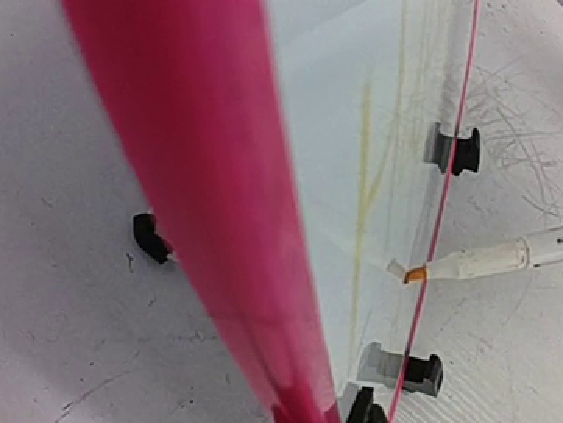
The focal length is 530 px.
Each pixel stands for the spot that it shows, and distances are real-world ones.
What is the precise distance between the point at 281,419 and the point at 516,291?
314 mm

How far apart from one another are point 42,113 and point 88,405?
0.498 ft

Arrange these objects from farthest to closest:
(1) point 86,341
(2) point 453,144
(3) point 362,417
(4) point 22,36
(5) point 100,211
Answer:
(2) point 453,144 → (4) point 22,36 → (5) point 100,211 → (1) point 86,341 → (3) point 362,417

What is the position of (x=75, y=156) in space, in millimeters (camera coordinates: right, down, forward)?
(-108, -26, 264)

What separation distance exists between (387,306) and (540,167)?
0.690 ft

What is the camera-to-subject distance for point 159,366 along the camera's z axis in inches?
9.35

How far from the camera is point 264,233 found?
0.05m

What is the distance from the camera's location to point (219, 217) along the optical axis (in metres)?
0.04

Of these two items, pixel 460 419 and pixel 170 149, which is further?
pixel 460 419

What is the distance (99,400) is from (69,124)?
0.14 metres

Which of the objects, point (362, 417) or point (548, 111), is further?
point (548, 111)

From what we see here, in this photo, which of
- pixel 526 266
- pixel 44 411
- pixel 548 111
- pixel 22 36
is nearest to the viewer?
pixel 526 266

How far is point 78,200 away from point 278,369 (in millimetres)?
221

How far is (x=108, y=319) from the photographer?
9.35 inches

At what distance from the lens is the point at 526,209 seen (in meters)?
0.37

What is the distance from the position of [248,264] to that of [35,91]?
0.27 m

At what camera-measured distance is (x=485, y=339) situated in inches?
12.20

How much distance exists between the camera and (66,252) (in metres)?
0.24

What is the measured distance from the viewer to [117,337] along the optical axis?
23.6 cm

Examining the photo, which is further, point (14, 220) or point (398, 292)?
point (398, 292)

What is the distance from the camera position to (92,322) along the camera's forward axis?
0.769ft

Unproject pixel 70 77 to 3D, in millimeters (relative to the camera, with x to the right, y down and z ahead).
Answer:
(-122, -73, 281)

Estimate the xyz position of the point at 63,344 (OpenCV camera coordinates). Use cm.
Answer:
(-10.0, 6.2, 22.5)
